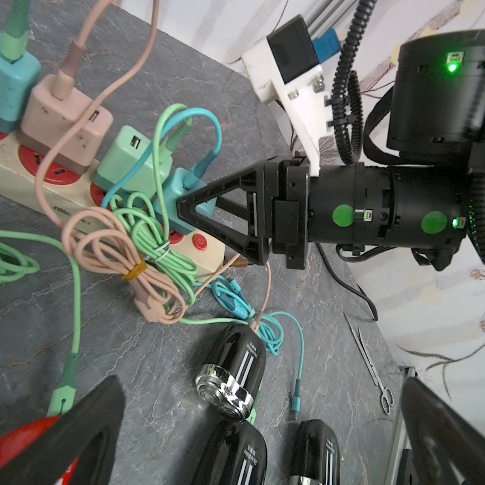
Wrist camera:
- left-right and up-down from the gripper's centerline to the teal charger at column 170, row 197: left: 6.7 centimeters and up: 2.6 centimeters
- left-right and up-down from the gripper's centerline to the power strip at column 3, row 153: left: 16.2 centimeters and up: 5.7 centimeters
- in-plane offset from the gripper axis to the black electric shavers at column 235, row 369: left: 2.5 centimeters and down: 11.2 centimeters
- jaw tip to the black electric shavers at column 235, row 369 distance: 15.2 centimeters
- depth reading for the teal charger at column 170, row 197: 19.5 centimeters
